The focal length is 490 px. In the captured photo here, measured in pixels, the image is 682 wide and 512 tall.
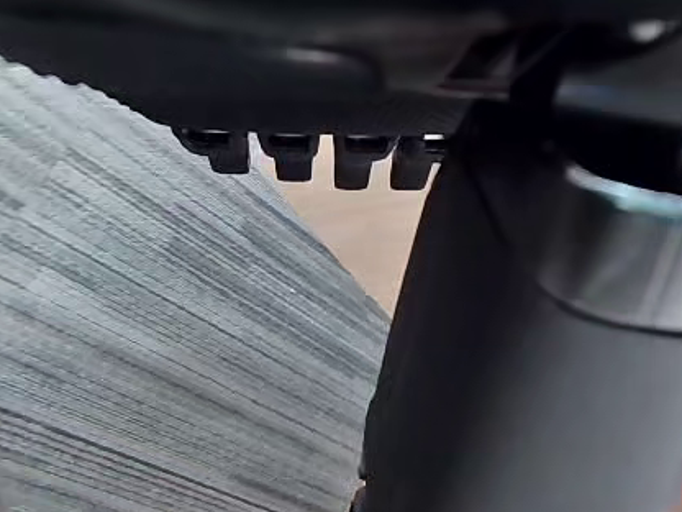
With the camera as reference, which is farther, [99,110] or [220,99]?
[99,110]

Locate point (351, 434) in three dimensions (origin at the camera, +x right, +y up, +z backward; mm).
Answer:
(16, -278, -776)

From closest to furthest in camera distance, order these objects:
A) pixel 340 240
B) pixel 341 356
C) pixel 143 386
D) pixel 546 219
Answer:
1. pixel 546 219
2. pixel 143 386
3. pixel 340 240
4. pixel 341 356

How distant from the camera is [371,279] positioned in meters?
0.73

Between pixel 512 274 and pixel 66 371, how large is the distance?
24.22 inches

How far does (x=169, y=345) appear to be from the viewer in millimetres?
621

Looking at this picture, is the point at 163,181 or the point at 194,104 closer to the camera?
the point at 194,104

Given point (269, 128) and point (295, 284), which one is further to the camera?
point (295, 284)

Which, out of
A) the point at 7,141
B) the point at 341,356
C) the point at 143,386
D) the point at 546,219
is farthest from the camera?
the point at 341,356

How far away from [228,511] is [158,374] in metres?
0.21

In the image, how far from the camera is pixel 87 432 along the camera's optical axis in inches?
22.04

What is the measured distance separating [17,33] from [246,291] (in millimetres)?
651

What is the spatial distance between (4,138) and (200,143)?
0.55m

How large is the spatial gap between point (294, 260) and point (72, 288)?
298 millimetres

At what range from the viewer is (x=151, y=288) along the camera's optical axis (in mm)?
612

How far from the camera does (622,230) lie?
0.04 meters

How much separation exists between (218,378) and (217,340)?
5.0 cm

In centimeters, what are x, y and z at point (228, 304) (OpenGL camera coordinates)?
(-15.5, -6.5, -67.0)

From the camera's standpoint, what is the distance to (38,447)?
1.740 feet

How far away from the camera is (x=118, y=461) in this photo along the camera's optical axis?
57.6 centimetres

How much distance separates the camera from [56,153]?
556 millimetres

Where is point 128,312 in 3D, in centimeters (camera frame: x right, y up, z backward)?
(-25.9, -6.8, -59.4)

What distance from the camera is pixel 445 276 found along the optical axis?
51 millimetres
